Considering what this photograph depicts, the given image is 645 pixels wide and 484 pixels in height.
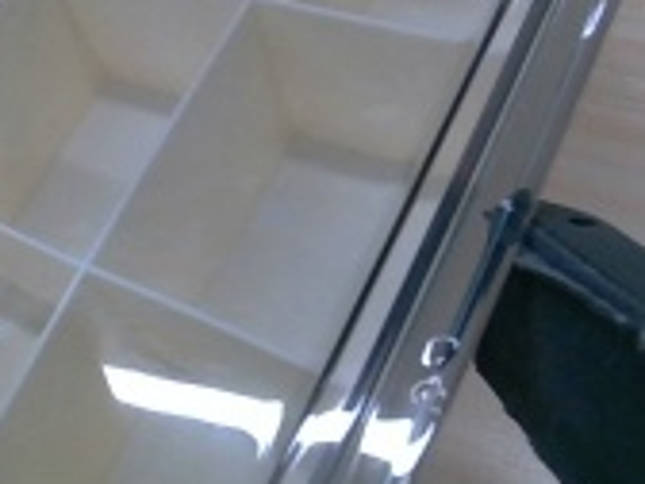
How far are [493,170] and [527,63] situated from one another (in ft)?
0.037

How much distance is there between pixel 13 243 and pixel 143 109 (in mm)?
69

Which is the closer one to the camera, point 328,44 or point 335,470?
point 335,470

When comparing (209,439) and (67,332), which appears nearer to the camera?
(67,332)

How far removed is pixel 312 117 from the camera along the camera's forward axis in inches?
7.47

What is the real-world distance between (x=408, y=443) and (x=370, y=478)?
13 millimetres

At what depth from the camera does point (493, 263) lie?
0.267 feet

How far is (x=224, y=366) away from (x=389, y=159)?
6.6cm

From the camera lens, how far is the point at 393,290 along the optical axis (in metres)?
0.083

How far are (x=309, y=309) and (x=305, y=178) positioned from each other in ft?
0.104

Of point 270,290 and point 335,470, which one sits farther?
point 270,290

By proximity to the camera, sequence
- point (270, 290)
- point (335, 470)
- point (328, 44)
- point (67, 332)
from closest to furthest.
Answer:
point (335, 470), point (67, 332), point (328, 44), point (270, 290)

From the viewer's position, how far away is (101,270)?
0.461ft

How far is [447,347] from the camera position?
0.262ft

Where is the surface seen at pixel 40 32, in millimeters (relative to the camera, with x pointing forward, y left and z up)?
(188, 66, 50)

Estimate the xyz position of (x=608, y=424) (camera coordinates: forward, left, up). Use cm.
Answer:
(8.1, -2.4, -1.6)

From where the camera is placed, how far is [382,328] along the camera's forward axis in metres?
0.090

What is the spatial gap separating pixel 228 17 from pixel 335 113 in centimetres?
3.2

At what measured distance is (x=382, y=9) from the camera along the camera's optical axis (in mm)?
215

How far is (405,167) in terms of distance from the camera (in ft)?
0.633

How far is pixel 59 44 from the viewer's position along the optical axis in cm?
19.4

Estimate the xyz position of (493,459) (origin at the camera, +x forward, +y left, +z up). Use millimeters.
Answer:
(167, -30, -40)

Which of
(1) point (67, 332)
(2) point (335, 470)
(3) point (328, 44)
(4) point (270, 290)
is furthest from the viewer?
(4) point (270, 290)
